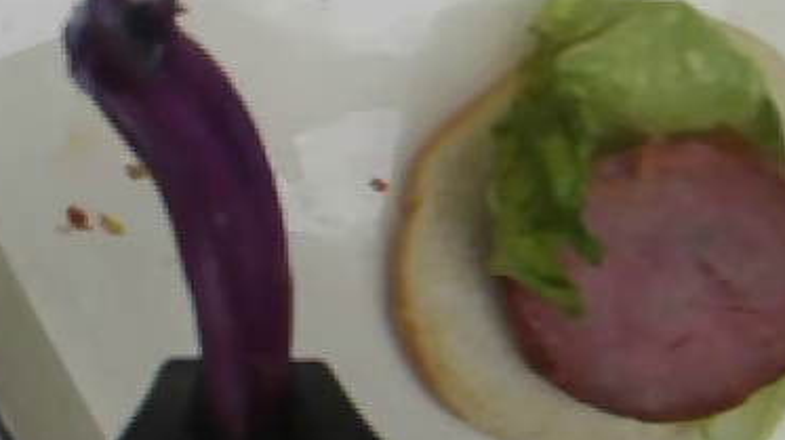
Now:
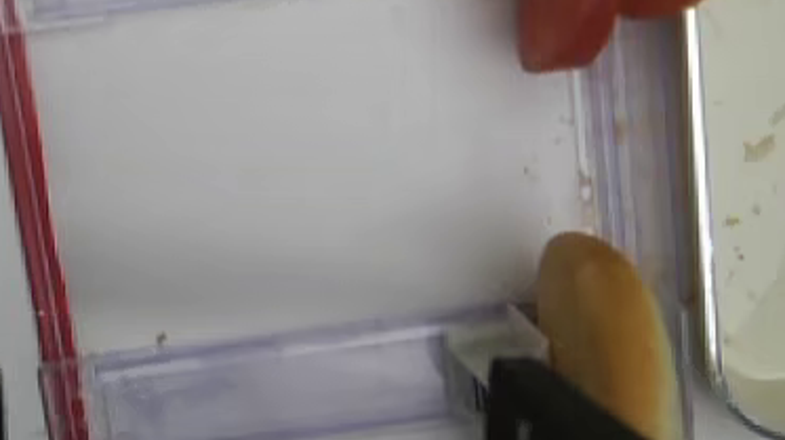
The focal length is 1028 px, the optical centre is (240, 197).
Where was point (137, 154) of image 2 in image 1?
out of view
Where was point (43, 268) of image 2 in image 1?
out of view
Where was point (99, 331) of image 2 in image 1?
out of view
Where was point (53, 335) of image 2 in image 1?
out of view
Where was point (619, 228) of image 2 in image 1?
out of view
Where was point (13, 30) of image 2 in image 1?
out of view
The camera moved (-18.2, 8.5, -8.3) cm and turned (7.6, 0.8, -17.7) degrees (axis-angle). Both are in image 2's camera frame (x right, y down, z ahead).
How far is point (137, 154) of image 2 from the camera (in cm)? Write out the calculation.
Match in image 1: out of view, so can't triangulate
Depth by eye ≈ 29.9 cm
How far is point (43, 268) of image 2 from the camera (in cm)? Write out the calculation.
Match in image 1: out of view, so can't triangulate
Depth by eye ≈ 30.4 cm
